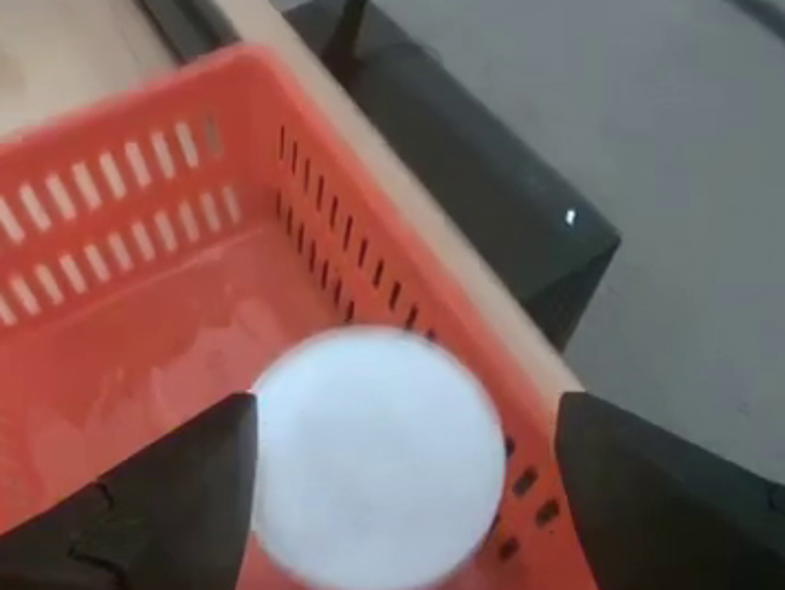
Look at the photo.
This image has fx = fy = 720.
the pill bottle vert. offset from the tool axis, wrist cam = 1.0cm down
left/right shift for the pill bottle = 0.5cm to the left
